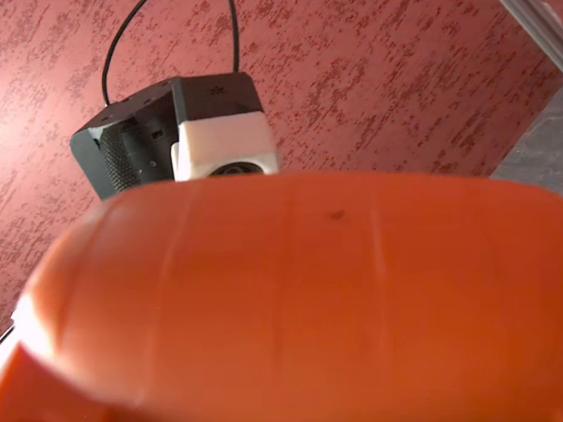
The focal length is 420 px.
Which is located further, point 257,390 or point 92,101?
point 92,101

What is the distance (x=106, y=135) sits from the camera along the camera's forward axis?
23.7 centimetres

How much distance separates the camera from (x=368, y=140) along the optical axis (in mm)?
690

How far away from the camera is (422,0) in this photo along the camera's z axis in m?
0.612

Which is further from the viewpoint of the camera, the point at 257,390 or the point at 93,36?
the point at 93,36

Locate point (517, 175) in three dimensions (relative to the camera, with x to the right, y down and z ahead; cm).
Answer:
(36.8, -5.2, 60.5)

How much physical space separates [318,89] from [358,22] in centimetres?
11.7

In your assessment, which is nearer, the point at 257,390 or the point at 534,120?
the point at 257,390

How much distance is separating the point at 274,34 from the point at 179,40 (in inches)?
5.51

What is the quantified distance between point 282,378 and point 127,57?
66.3 centimetres

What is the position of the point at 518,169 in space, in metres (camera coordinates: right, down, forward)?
(0.373, -0.061, 0.610)

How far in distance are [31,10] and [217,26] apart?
249mm

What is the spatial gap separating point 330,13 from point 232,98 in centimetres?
52.7

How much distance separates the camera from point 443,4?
2.015 feet

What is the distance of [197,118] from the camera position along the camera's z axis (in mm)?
152

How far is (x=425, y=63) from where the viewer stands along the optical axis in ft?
2.124

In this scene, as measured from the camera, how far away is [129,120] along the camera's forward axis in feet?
0.773

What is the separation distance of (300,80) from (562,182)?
407mm

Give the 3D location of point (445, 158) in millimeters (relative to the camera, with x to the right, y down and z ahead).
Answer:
(294, -89, 708)

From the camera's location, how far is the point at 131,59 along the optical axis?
2.055 ft

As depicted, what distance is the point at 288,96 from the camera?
659 mm
